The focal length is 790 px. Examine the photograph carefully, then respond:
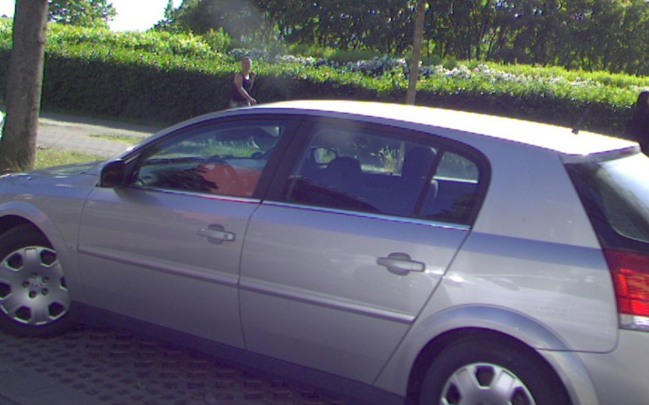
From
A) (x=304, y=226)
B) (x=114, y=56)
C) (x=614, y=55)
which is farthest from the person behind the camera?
(x=614, y=55)

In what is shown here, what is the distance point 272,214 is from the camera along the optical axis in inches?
146

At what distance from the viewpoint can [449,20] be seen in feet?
102

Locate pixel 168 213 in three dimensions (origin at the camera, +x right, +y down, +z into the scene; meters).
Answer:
(-0.75, 0.04, 4.05)

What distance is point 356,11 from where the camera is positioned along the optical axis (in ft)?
93.1

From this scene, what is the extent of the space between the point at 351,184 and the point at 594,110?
10773 mm

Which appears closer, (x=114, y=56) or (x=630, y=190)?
(x=630, y=190)

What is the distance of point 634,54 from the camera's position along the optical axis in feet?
94.2

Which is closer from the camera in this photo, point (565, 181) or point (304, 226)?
point (565, 181)

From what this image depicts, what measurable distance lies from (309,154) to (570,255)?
53.8 inches

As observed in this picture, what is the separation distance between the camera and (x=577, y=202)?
307 cm

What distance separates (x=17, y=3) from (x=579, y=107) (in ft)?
29.6

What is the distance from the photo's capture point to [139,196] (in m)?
4.19

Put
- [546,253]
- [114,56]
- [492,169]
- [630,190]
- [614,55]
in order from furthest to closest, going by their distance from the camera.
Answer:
[614,55]
[114,56]
[630,190]
[492,169]
[546,253]

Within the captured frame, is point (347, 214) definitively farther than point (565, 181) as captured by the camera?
Yes

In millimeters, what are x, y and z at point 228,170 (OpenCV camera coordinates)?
(-498, -176, 4351)

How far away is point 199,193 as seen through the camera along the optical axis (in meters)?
4.34

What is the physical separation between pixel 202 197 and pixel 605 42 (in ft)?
94.0

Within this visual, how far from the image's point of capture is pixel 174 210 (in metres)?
4.04

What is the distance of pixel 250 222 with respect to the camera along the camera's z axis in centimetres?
373

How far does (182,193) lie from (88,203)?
60 centimetres

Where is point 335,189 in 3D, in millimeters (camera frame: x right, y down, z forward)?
(63, -64, 3832)

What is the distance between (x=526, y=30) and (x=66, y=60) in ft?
63.2
